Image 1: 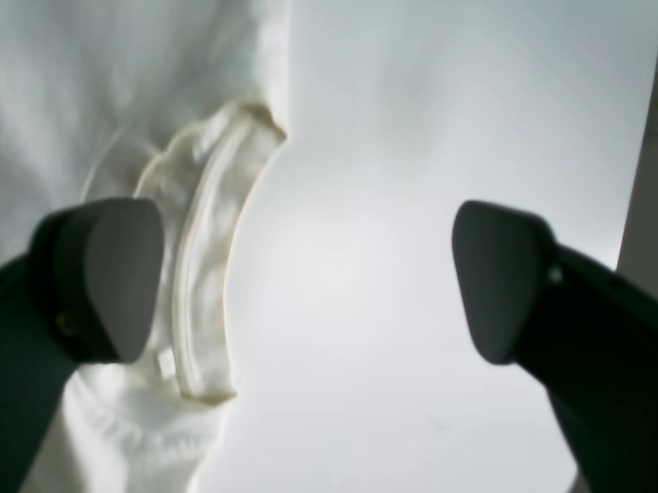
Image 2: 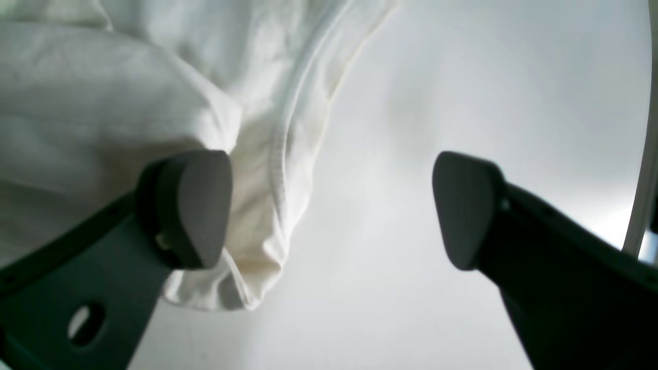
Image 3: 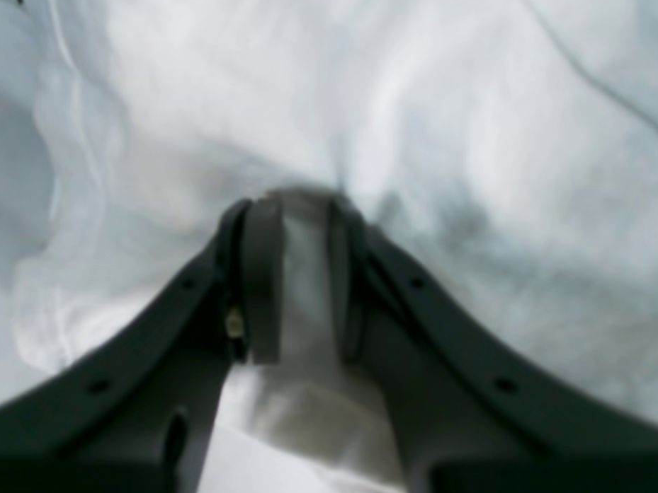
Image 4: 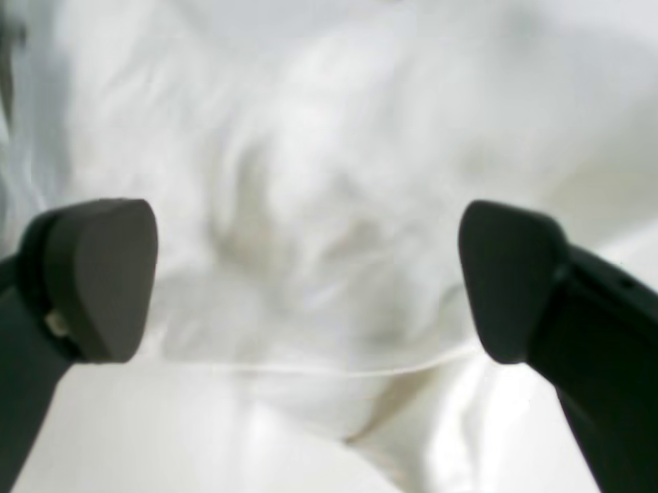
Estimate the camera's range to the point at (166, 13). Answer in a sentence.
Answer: The point at (166, 13) has a depth from the camera of 7.2 inches.
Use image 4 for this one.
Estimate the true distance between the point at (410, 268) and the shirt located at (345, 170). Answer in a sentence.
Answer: As the crow flies, the point at (410, 268) to the shirt located at (345, 170) is 2.3 inches.
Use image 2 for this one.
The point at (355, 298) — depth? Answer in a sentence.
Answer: Seen from the camera, the point at (355, 298) lies at a depth of 8.5 inches.
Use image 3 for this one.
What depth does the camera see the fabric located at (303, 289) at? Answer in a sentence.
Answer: Relative to the camera, the fabric located at (303, 289) sits at a depth of 4.4 inches.
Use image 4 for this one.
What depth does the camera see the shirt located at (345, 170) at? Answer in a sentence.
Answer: The estimated depth of the shirt located at (345, 170) from the camera is 7.1 inches.
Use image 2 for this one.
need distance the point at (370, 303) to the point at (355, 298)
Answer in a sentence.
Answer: The distance from the point at (370, 303) to the point at (355, 298) is 0.6 inches.
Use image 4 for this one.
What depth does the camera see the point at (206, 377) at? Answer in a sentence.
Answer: The point at (206, 377) sits 7.7 inches from the camera.
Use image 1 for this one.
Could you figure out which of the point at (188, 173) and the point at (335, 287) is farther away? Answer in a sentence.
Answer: Out of the point at (188, 173) and the point at (335, 287), the one further from the camera is the point at (335, 287).
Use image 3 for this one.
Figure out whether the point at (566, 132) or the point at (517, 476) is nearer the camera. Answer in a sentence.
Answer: Between the point at (517, 476) and the point at (566, 132), the one more in the foreground is the point at (517, 476).
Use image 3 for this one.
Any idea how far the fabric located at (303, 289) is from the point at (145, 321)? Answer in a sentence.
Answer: From the fabric located at (303, 289) to the point at (145, 321) it is 1.9 inches.
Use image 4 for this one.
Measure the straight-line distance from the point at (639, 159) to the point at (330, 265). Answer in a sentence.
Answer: Between the point at (639, 159) and the point at (330, 265), the distance is 5.6 inches.
